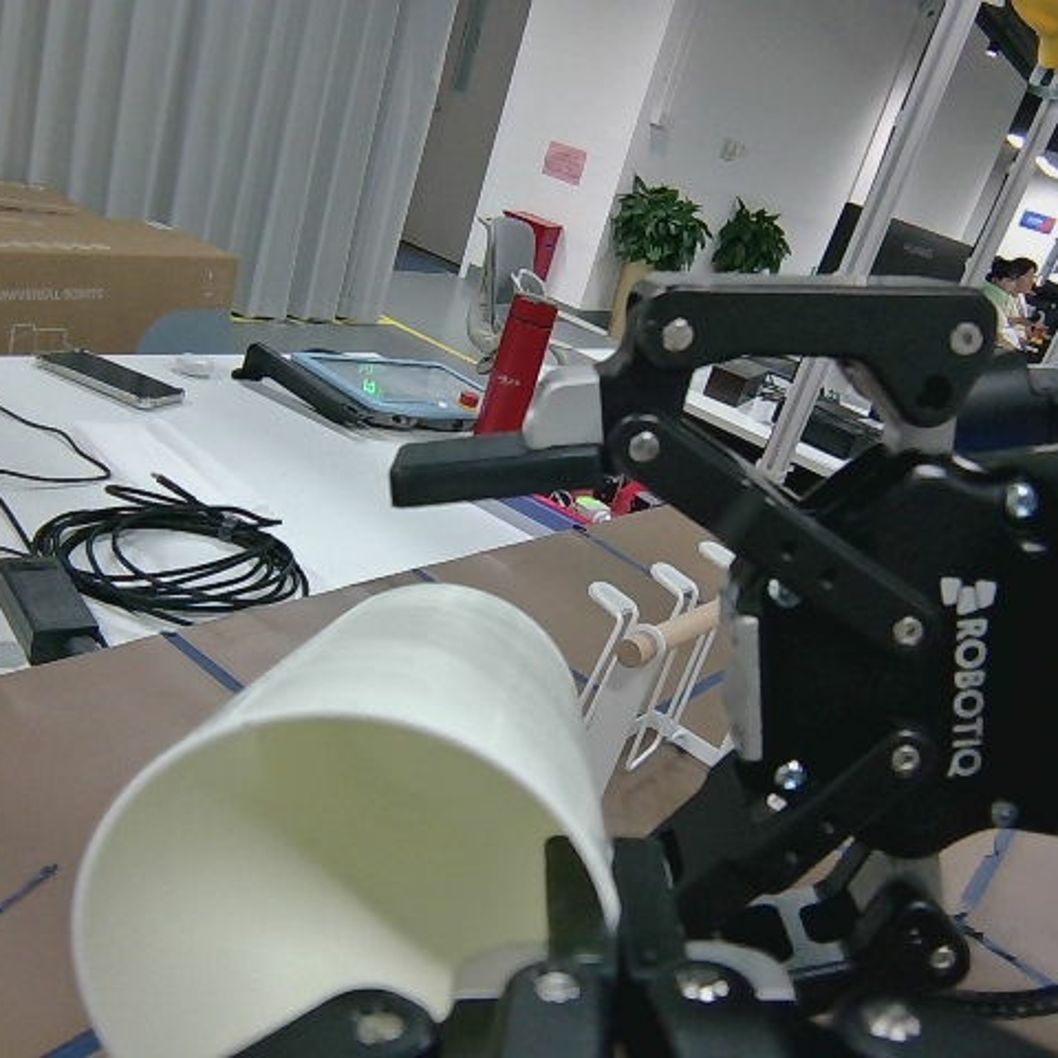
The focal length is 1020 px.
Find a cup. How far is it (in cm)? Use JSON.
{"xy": [336, 838], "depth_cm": 20.2}
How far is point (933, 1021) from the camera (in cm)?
10.4
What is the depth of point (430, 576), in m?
0.860
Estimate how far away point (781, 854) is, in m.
0.203
